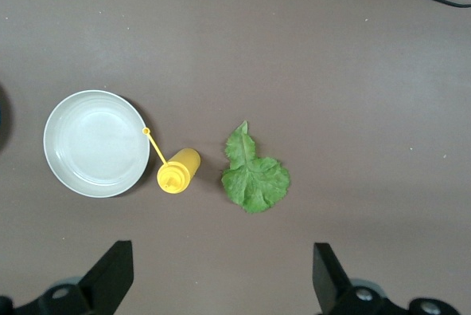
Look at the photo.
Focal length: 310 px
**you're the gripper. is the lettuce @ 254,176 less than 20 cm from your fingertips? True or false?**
false

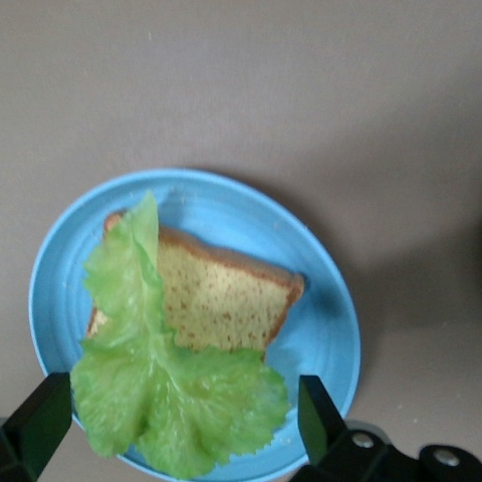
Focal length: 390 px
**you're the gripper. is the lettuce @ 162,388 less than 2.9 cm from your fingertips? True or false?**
false

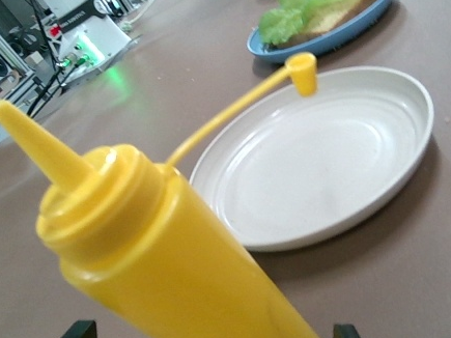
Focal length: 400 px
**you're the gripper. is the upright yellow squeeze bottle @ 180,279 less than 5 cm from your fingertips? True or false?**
false

